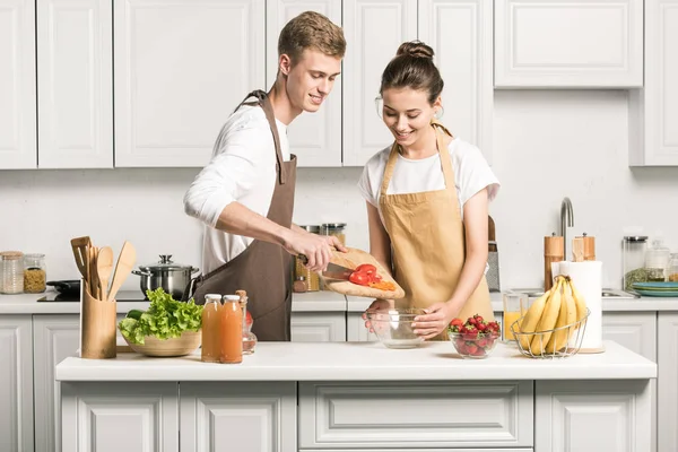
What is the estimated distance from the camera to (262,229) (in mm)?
2553

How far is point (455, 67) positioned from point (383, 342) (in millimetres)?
2064

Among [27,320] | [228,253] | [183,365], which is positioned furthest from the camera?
[27,320]

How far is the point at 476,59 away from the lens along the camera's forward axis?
4.40 meters

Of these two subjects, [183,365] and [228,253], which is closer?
[183,365]

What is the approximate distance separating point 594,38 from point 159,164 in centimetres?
209

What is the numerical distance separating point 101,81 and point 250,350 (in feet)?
7.32

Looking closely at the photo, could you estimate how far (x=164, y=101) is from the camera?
4359 mm

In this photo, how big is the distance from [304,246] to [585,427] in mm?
865

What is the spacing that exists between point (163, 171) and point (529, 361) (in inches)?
108

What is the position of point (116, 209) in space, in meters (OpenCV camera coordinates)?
(-1.12, -0.08, 4.79)

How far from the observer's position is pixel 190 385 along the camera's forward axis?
2.43m

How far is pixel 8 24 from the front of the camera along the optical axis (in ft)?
14.2

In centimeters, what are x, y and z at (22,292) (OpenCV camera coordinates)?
(-150, 31, 451)

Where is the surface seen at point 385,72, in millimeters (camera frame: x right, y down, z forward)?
(142, -463, 2881)

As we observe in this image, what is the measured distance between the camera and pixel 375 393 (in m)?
2.44

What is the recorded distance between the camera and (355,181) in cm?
479

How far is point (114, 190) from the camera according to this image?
15.7 ft

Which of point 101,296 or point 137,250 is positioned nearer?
point 101,296

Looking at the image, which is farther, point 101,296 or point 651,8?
point 651,8

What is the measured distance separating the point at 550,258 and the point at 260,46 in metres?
1.65

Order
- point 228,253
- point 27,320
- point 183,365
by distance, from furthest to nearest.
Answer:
point 27,320
point 228,253
point 183,365

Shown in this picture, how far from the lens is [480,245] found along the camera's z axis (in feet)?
9.77
